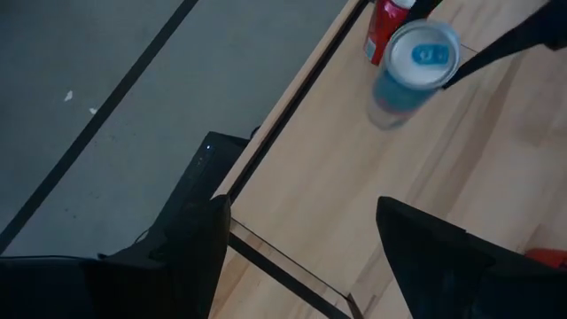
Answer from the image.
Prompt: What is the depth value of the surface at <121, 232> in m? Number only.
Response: 1.31

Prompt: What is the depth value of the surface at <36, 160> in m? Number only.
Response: 1.42

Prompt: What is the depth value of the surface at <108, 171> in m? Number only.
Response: 1.38

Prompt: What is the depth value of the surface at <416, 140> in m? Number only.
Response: 0.41

